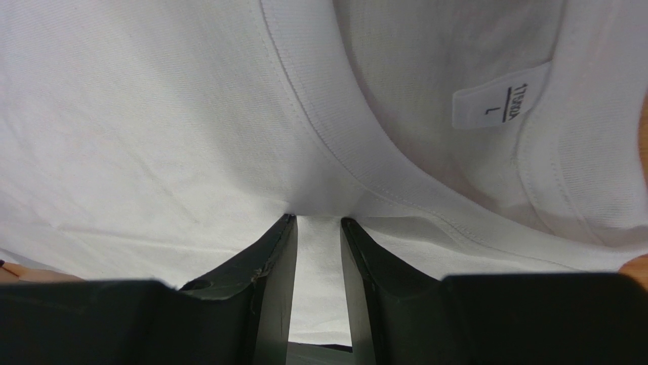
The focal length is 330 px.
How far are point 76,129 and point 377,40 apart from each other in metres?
0.153

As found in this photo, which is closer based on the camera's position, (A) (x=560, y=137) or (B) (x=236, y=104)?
(A) (x=560, y=137)

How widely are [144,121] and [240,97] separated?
5.4 centimetres

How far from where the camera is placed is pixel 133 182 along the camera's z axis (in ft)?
0.596

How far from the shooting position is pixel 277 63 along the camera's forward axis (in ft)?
0.322

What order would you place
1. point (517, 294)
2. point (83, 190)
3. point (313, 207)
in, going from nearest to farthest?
point (517, 294), point (313, 207), point (83, 190)

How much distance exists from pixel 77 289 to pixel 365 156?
0.313ft

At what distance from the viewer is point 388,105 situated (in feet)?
0.323

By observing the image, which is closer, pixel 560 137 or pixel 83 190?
pixel 560 137

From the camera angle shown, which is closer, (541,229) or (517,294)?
(517,294)

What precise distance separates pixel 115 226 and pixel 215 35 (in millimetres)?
208

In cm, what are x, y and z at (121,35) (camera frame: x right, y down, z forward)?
(-6.6, -4.8, 10.7)

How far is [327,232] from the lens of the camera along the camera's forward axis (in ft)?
0.540

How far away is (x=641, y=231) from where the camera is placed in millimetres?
109

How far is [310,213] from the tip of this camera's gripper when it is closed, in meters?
0.008

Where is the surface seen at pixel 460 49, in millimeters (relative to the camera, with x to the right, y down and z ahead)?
(35, -33, 81)

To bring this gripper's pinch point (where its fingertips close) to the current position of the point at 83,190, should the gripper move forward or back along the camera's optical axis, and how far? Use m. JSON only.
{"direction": "forward", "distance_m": 0.061}

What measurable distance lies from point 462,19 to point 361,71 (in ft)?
0.093

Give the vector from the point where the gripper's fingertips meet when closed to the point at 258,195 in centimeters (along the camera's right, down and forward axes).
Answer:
(-2.9, -1.0, 0.7)

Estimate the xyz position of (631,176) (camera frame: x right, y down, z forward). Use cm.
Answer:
(9.1, -0.2, 9.4)

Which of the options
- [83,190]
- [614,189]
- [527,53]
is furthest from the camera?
[83,190]

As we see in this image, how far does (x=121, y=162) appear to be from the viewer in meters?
0.170

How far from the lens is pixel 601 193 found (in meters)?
0.102

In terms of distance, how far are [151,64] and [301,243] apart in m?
0.111

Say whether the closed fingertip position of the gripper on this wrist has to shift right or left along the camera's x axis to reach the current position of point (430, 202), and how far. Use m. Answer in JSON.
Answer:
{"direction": "right", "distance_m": 0.043}

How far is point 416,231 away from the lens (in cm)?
14.3

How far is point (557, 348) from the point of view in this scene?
3.0 centimetres
